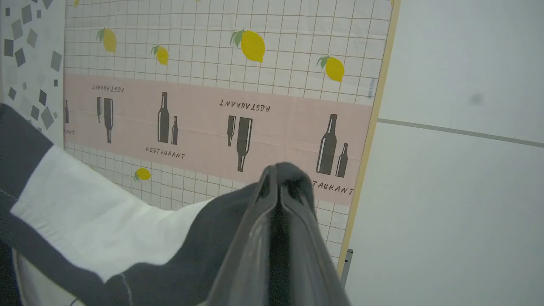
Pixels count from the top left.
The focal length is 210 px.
Prompt: What's the range from the camera to the surface at column 215, row 170? Report lengths in metres.
Response: 0.732 m.

Prompt: how far away is the surface at column 120, row 106 from the camera in this shot
Report lengths in metres.
Response: 0.802 m.

Prompt: Is the surface at column 46, row 86 less than 2 m from the camera? (yes/no)
Response: Yes.

Prompt: Estimate depth: the surface at column 75, row 10. Report lengths in metres.
Response: 0.823 m.

Prompt: How far back from the lens is the surface at column 404, row 282? Report lengths in metres.
Response: 0.772 m.

Prompt: Compared with the surface at column 155, row 140, is the surface at column 392, row 77 farther from the camera? (yes/no)
Response: No.

Prompt: How distant is the surface at column 392, row 77 from the surface at column 215, row 170? Report lengths in metres.
Response: 0.670 m.

